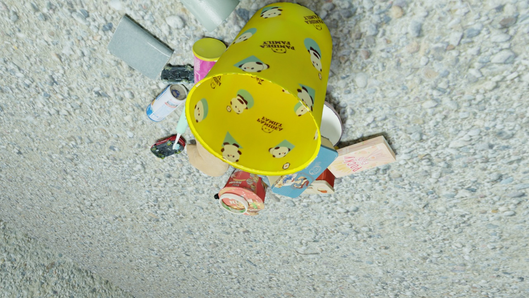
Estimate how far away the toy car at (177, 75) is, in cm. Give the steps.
Opposite edges: (160, 74), (193, 74)
Actual size ~ 7.9 cm
Size in the image = 193 - 160 = 33 px
Focal length ~ 380 px
Distance from the camera = focal length * actual size / size in the image = 380 * 7.9 / 33 = 91.0 cm
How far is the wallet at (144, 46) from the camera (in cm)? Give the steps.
Opposite edges: (115, 30), (165, 65)
Actual size ~ 14.2 cm
Size in the image = sqrt((165 - 115)**2 + (65 - 30)**2) = 61 px
Distance from the camera = focal length * actual size / size in the image = 380 * 14.2 / 61 = 88.5 cm
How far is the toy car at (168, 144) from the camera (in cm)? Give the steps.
Opposite edges: (152, 152), (185, 140)
Actual size ~ 10.6 cm
Size in the image = sqrt((185 - 152)**2 + (152 - 140)**2) = 35 px
Distance from the camera = focal length * actual size / size in the image = 380 * 10.6 / 35 = 115.1 cm
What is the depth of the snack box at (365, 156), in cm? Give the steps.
Opposite edges: (327, 168), (391, 148)
Actual size ~ 16.2 cm
Size in the image = sqrt((391 - 327)**2 + (168 - 148)**2) = 67 px
Distance from the camera = focal length * actual size / size in the image = 380 * 16.2 / 67 = 91.9 cm
